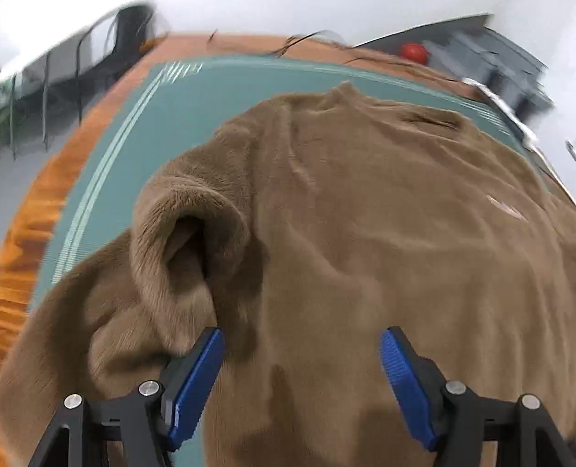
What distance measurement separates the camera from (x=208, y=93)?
37.7cm

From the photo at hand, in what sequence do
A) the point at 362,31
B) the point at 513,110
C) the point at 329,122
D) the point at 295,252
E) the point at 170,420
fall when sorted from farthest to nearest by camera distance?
the point at 362,31 > the point at 513,110 > the point at 329,122 > the point at 295,252 > the point at 170,420

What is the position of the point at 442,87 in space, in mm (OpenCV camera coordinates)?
(348, -349, 522)

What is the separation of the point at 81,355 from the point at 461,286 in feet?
0.997

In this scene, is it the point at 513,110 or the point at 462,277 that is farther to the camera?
the point at 513,110

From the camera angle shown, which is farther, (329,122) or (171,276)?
(329,122)

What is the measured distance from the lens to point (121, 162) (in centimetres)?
28.4

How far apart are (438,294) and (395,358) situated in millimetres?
146

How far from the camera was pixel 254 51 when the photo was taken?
1.637 ft

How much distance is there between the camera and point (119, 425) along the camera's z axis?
0.056 meters

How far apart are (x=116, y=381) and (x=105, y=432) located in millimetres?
106

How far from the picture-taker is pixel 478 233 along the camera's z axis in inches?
9.85

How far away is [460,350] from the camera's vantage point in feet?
0.597

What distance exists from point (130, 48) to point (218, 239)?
1.929 meters

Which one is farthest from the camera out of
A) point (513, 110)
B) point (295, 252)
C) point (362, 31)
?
point (362, 31)

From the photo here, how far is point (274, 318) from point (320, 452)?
97 mm

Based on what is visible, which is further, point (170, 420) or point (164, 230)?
point (164, 230)

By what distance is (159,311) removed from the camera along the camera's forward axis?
0.135 m

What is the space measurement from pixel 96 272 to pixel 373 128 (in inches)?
12.70

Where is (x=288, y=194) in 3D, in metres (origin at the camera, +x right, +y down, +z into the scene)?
(0.001, -0.034, 0.247)

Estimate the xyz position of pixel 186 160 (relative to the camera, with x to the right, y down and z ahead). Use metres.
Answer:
(-0.079, -0.058, 0.208)

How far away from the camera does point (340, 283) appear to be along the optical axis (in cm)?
20.7

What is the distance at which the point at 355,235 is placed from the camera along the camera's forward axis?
23.2cm
